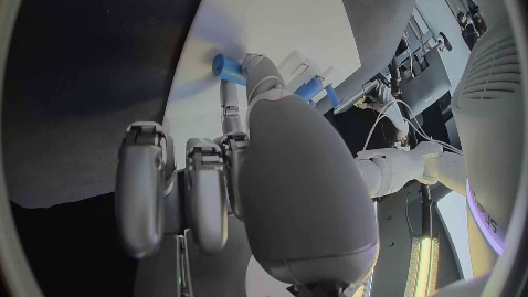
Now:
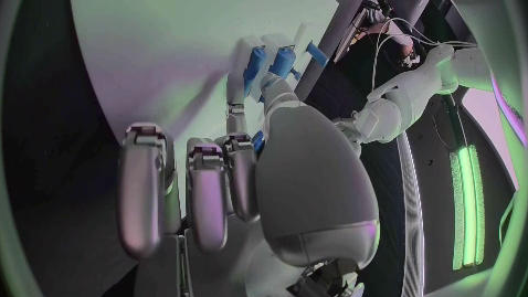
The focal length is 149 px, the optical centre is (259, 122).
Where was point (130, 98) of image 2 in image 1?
[215, 37]
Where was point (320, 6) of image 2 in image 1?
[348, 60]
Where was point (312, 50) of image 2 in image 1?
[329, 90]
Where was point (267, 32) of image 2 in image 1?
[310, 58]
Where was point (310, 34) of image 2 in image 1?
[333, 78]
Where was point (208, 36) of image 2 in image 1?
[282, 35]
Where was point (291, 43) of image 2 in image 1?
[322, 75]
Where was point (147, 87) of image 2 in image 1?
[229, 39]
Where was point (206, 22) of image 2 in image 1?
[287, 25]
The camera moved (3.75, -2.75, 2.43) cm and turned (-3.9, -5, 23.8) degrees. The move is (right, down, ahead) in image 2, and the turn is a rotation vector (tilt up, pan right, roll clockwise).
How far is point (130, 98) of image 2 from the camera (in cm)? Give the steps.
Same point in image 1: (215, 37)
Lens distortion: too large to triangulate
Estimated depth: about 7.0 cm
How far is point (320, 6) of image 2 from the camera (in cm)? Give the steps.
Same point in image 1: (348, 60)
Lens distortion: too large to triangulate
Estimated depth: about 20.0 cm
